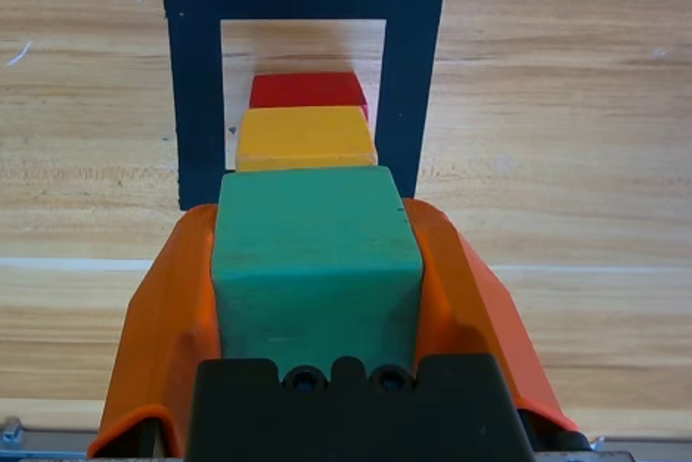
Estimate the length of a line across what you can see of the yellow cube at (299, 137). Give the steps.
Actual span ≈ 3.6 cm
Opposite edges: (239, 140), (369, 134)
Span in pixels = √((369 - 239)² + (140 - 134)²) = 130 px
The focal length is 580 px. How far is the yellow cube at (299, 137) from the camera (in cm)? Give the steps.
Depth = focal length · actual span / span in pixels = 580 · 3.6 / 130 = 16.1 cm
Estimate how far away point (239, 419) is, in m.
0.072
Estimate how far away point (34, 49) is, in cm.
22.5
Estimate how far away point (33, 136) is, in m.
0.242
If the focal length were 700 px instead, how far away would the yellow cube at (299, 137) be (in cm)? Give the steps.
Depth = focal length · actual span / span in pixels = 700 · 3.6 / 130 = 19.4 cm
